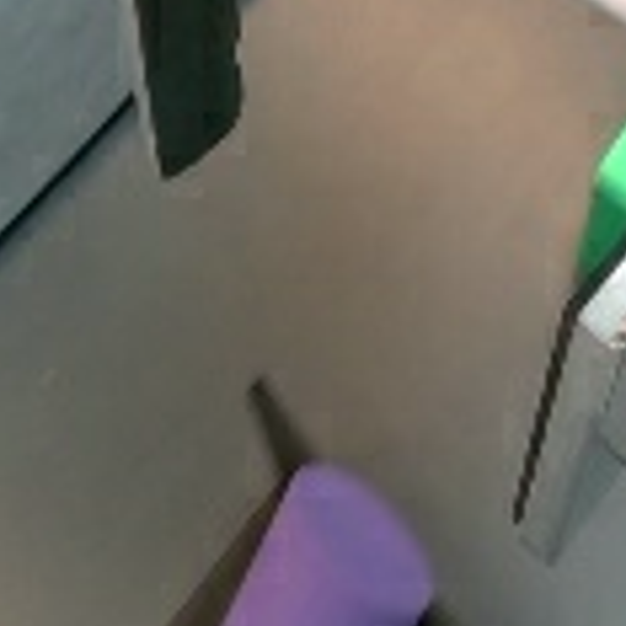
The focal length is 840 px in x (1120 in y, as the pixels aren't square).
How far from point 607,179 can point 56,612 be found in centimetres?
25.7

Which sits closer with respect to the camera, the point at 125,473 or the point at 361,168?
the point at 125,473

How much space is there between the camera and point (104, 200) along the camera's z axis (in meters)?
0.412

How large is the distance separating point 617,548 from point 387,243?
0.141 metres

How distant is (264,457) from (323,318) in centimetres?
5.5

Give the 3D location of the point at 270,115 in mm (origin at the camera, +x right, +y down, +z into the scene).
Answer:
(-21, -71, 419)

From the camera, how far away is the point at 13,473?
0.366 meters

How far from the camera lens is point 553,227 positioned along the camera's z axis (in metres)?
0.376

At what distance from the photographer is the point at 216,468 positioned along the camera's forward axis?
13.95 inches

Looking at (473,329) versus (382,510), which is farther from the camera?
(473,329)

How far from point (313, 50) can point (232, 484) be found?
173 millimetres

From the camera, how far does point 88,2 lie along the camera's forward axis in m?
0.416

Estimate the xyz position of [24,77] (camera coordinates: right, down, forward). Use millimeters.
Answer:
(-136, -82, 406)

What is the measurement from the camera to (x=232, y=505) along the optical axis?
0.347 m

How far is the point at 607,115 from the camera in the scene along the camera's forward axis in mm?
394

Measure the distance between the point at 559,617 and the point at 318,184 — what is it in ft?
0.602

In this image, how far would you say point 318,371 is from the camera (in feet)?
1.198

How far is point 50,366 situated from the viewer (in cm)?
38.3

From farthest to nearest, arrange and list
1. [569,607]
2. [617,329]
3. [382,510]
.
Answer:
1. [569,607]
2. [382,510]
3. [617,329]

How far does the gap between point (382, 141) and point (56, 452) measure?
0.606 feet

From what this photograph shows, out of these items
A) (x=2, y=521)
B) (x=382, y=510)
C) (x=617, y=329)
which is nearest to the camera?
(x=617, y=329)

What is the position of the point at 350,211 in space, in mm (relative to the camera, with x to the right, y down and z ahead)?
(17, -34, 393)

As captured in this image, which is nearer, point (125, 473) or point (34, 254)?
point (125, 473)
